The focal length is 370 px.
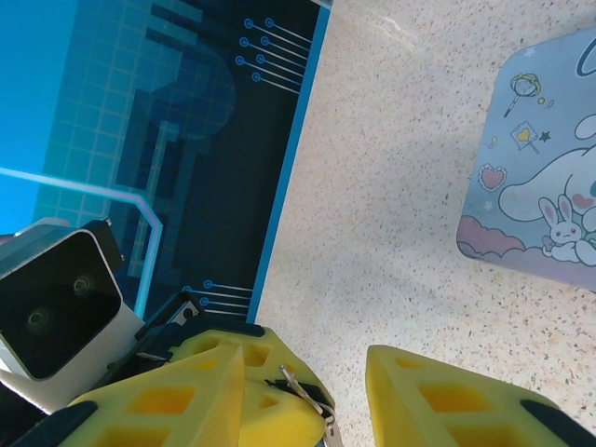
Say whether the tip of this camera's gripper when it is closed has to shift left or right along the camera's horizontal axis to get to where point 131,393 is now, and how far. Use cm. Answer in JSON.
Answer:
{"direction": "left", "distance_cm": 3.3}

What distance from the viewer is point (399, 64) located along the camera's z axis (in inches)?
17.88

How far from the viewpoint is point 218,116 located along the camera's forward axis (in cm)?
70.9

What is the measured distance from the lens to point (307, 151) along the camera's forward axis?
2.131 ft

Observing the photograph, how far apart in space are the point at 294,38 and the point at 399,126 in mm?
438

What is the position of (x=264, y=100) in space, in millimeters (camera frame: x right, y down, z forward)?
(-70, -259, 741)

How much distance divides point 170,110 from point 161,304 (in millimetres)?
371

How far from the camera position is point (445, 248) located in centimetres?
33.2

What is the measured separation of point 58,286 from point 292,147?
2.127 ft

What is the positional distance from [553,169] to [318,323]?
1.201 ft

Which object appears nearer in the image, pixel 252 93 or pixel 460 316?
pixel 460 316

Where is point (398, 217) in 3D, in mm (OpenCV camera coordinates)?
(108, -11, 398)

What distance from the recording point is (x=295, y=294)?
57.8cm

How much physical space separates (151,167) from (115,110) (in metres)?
0.113

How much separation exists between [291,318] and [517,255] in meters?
0.424

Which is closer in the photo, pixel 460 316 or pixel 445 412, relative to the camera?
pixel 445 412

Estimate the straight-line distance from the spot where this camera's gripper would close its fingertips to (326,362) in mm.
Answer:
395

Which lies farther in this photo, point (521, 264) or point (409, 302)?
point (409, 302)

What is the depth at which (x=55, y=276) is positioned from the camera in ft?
0.419

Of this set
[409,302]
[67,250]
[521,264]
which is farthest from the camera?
[409,302]

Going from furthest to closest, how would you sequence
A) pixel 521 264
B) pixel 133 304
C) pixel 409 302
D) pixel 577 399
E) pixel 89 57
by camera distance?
pixel 133 304 → pixel 89 57 → pixel 409 302 → pixel 577 399 → pixel 521 264

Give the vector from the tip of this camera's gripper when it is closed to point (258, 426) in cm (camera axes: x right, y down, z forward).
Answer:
(-1.4, 2.6, 1.8)

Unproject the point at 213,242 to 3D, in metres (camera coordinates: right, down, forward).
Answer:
(-0.173, 0.031, 0.737)

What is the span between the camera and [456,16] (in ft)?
1.240

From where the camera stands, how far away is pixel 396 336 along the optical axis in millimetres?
364

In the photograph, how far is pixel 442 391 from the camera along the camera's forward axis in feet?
0.234

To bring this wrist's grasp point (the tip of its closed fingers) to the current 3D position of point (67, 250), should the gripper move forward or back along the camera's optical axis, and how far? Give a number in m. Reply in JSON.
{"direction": "forward", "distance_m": 0.038}
